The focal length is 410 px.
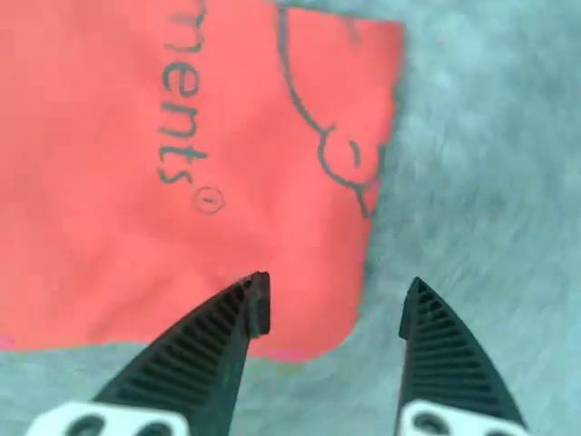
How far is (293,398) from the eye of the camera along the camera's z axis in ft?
0.751

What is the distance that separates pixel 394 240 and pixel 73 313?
0.527ft

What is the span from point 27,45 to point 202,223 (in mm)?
98

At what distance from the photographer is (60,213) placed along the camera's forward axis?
18.4cm

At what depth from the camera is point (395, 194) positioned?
0.199 metres

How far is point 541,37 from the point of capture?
0.600 feet

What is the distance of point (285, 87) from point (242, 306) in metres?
0.102

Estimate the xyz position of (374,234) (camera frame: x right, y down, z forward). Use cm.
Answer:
(4.4, 1.0, 20.4)

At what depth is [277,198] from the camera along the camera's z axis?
0.626 ft

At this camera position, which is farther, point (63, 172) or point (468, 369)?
point (63, 172)

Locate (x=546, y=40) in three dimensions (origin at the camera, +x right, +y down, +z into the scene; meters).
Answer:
(0.116, -0.078, 0.184)

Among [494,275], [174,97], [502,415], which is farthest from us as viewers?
[494,275]

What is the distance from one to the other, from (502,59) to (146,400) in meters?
0.192

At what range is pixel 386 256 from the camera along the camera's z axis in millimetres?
208

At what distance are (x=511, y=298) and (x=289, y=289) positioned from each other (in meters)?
0.124

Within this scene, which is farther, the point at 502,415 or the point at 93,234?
the point at 93,234

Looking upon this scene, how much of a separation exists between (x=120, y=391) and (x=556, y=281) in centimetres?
23.1

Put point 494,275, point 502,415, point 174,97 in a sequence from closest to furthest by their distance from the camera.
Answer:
1. point 502,415
2. point 174,97
3. point 494,275

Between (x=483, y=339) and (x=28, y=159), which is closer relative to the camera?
(x=28, y=159)

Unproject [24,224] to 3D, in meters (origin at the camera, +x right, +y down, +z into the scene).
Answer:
(-0.116, 0.005, 0.183)

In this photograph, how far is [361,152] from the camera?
189 mm

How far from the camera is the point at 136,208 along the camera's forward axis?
187 millimetres

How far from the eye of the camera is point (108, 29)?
161mm
